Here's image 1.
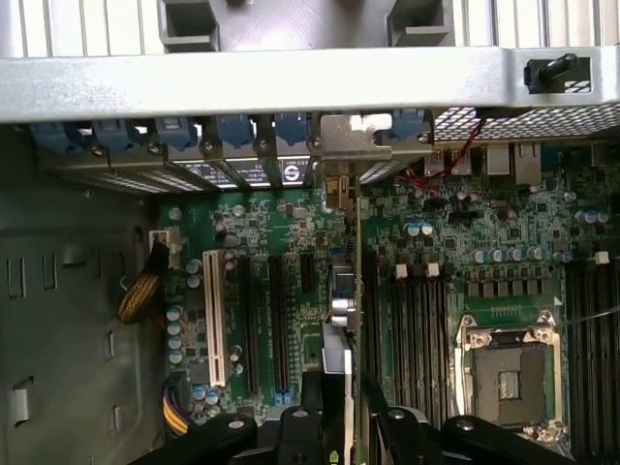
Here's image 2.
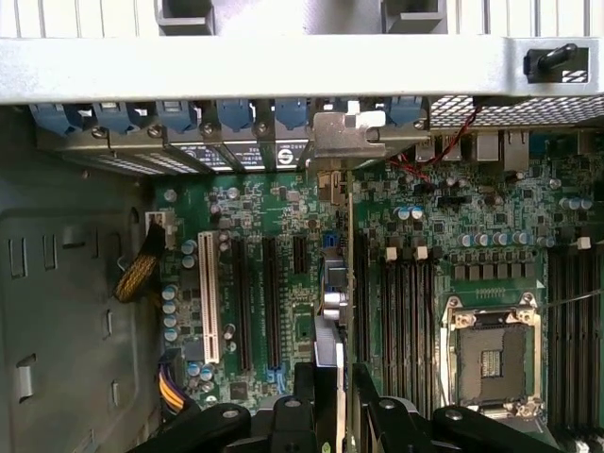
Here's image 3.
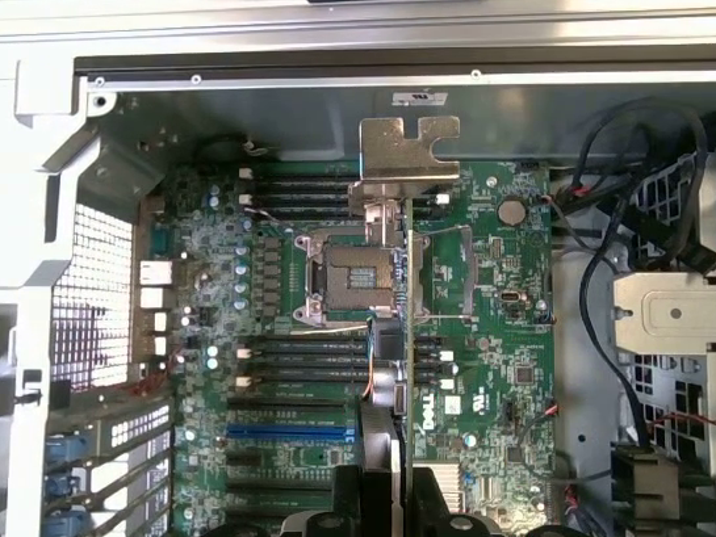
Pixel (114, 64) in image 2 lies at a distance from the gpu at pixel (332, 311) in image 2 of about 0.103 m.
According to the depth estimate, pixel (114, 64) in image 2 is 0.096 m from the camera.
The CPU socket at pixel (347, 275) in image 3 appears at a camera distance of 0.391 m.
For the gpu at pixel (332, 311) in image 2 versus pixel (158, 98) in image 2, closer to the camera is pixel (158, 98) in image 2.
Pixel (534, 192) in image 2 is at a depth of 0.263 m.
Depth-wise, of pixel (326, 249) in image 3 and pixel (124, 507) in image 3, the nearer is pixel (124, 507) in image 3.
